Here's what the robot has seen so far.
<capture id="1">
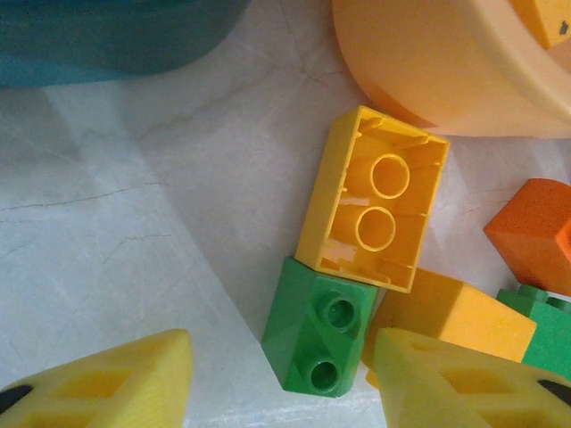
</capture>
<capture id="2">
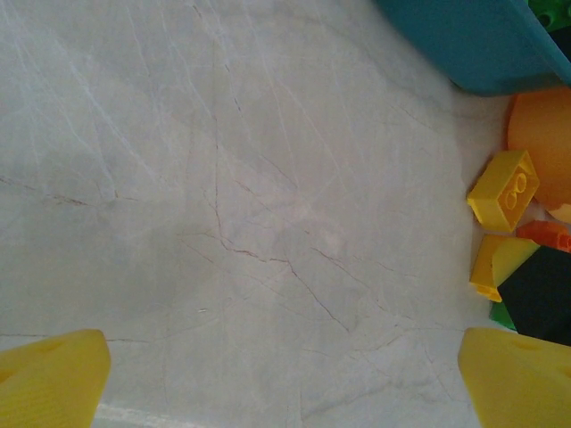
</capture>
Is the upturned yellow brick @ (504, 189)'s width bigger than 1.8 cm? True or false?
True.
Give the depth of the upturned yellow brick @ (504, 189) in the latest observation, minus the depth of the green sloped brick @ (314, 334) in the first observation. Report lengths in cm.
13.8 cm.
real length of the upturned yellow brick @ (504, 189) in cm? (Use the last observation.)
5.7 cm.
